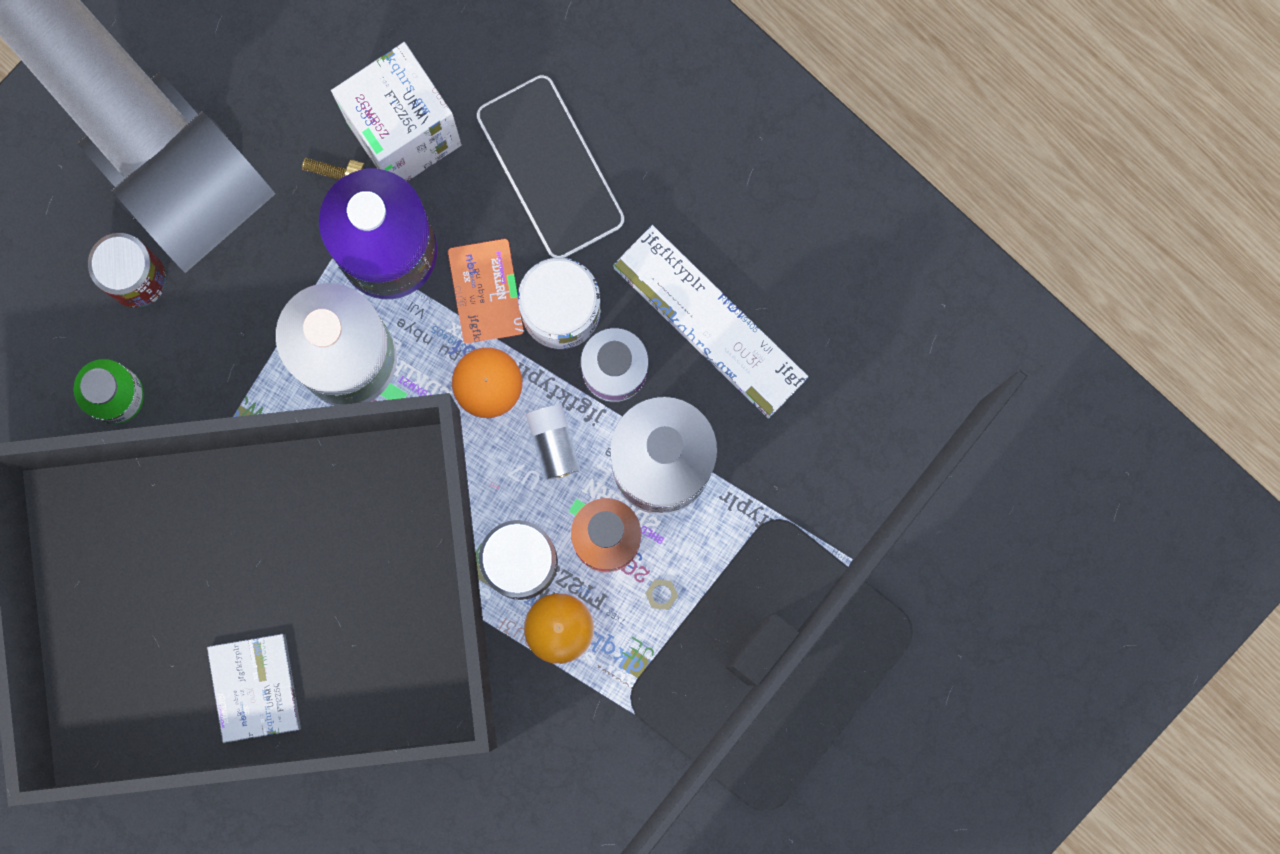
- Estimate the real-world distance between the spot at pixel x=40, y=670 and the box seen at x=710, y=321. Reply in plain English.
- Best guess: 2.2 feet.
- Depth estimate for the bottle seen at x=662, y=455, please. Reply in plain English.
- Somewhere near 10.9 feet.
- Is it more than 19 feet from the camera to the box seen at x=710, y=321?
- no
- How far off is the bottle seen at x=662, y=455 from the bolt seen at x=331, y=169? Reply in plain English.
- 1.6 feet or so.
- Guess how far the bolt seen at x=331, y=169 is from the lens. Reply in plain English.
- The depth is 11.9 feet.
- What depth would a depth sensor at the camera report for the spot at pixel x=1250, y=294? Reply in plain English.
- Depth: 14.8 feet.
